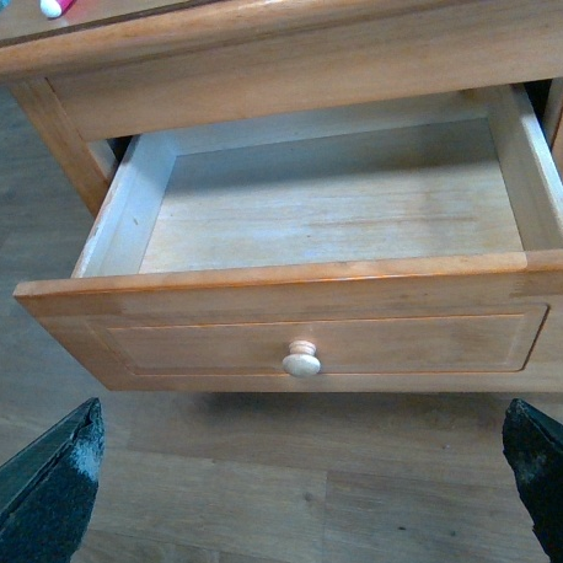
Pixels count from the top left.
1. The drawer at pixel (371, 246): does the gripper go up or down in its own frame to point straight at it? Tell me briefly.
The gripper should go down.
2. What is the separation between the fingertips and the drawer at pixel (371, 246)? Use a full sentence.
The Euclidean distance from the gripper fingertips to the drawer at pixel (371, 246) is 33.6 centimetres.
